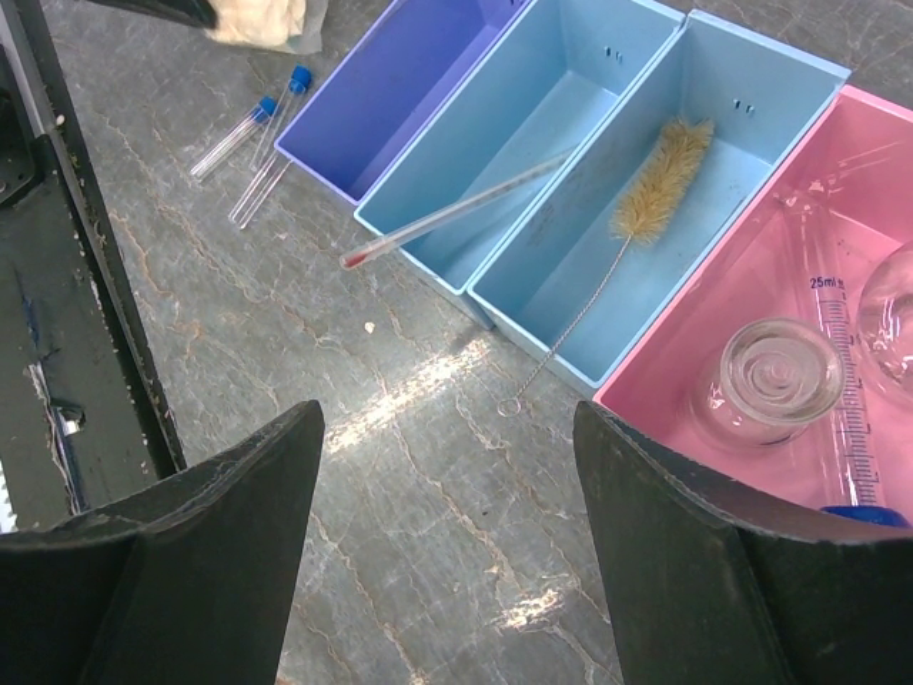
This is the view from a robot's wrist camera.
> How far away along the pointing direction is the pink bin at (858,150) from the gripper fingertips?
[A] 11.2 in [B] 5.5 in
[B]
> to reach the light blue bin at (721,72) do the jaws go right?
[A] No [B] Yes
[B]
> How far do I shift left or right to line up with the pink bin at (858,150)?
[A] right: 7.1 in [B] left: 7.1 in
[A]
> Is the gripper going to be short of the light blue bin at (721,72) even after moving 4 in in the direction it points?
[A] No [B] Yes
[B]
